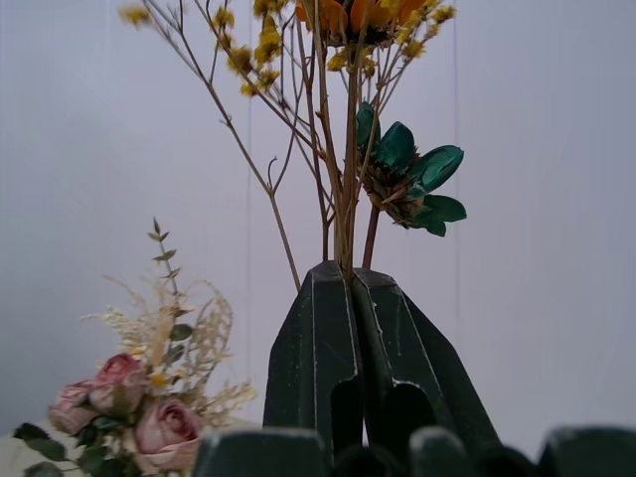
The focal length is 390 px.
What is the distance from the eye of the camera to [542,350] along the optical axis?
564 millimetres

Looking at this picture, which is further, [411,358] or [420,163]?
[420,163]

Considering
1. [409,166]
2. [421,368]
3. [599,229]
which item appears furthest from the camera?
[599,229]

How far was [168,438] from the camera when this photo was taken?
25.0cm

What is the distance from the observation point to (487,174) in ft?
1.948

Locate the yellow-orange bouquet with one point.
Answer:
(343, 178)

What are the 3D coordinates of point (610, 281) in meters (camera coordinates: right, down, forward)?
(0.406, 0.062, 0.536)

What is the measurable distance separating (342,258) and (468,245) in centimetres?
54.4

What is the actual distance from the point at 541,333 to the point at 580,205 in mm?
190

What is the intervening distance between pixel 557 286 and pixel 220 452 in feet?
2.057

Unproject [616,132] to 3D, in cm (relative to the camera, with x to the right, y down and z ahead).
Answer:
(40.9, -14.1, 53.0)

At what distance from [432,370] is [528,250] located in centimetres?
58.8

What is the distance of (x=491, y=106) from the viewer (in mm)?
593

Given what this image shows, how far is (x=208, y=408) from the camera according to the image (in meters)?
0.278

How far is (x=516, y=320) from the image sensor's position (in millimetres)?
578

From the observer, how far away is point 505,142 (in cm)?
58.3

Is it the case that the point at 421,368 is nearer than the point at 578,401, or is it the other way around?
the point at 421,368

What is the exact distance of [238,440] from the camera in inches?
1.83
